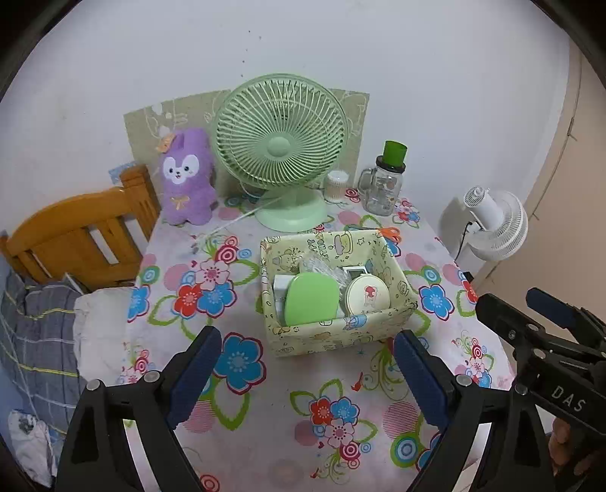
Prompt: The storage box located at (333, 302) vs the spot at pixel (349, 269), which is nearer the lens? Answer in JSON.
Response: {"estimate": "storage box located at (333, 302)"}

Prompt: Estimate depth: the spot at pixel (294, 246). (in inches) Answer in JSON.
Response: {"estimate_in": 14.2}

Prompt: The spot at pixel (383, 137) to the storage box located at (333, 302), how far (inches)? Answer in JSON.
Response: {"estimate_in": 19.6}

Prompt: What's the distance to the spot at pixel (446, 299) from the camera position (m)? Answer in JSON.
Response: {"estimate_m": 0.407}

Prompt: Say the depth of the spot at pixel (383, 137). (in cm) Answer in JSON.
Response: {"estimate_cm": 55.0}

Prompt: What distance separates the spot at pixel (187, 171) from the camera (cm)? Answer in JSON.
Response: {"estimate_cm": 42.7}

